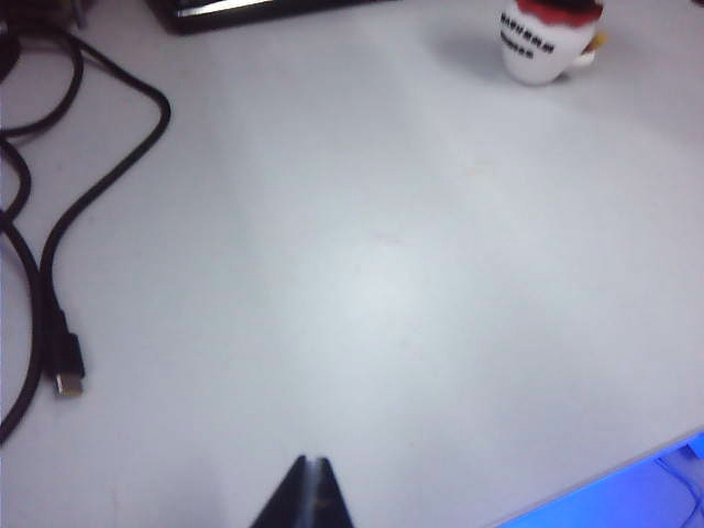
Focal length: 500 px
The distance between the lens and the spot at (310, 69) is 0.297 metres.
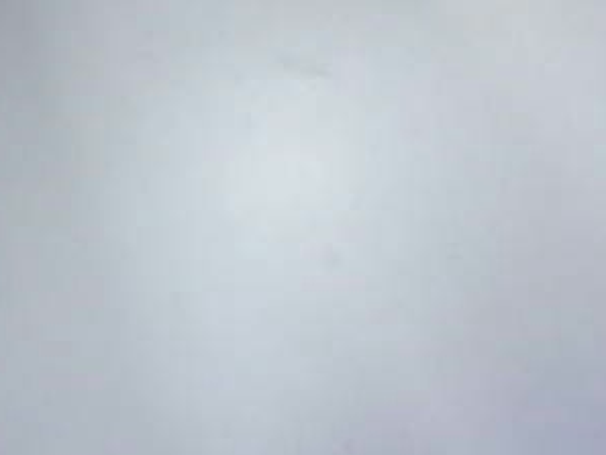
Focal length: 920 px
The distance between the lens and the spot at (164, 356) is 0.174 metres.
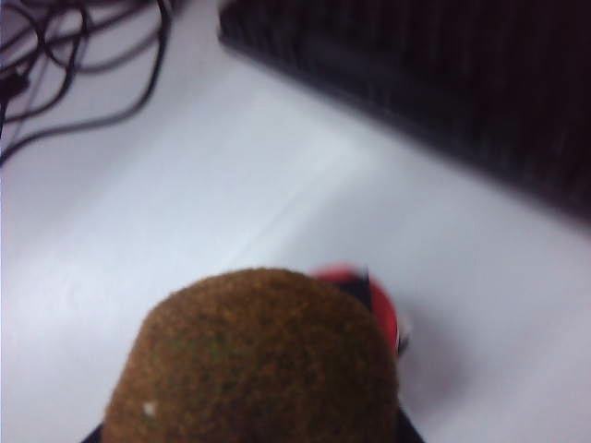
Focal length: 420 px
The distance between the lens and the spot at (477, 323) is 0.219 metres.
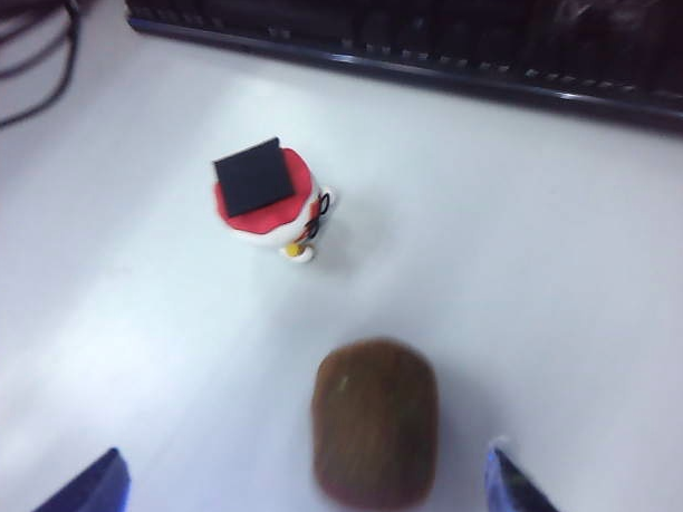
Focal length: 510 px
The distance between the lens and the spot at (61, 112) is 0.391 metres.
